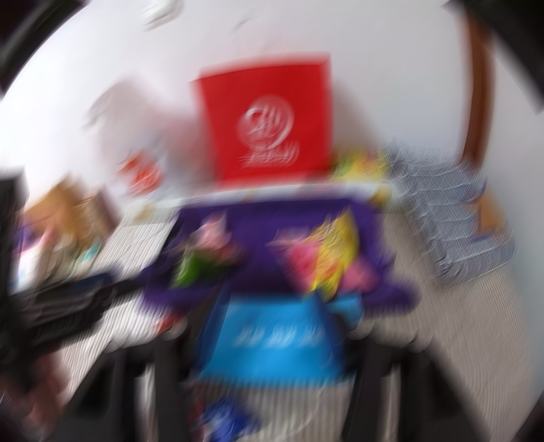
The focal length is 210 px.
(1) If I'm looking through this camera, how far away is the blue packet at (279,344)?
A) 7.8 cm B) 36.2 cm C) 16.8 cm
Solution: C
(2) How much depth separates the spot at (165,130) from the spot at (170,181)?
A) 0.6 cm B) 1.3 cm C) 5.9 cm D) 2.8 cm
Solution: C
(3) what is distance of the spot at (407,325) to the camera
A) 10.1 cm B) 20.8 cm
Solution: B
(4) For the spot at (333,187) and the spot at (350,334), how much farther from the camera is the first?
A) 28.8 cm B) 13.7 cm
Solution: A
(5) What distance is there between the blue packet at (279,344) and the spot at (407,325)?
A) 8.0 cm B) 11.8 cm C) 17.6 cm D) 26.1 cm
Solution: C
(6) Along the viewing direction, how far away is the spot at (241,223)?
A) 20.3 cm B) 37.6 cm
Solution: B
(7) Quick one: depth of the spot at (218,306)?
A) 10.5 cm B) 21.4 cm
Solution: A
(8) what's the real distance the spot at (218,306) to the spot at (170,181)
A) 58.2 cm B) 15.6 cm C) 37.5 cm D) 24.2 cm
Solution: C
